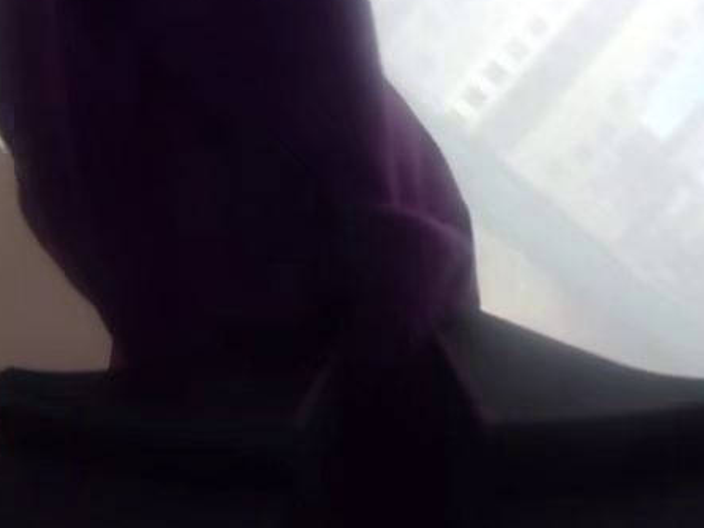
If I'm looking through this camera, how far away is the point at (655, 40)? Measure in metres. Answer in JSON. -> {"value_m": 0.451}
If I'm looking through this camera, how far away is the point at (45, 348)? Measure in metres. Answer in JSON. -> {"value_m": 0.347}
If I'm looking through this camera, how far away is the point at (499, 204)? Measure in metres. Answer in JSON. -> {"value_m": 0.583}
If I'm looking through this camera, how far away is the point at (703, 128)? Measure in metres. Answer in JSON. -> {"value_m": 0.483}
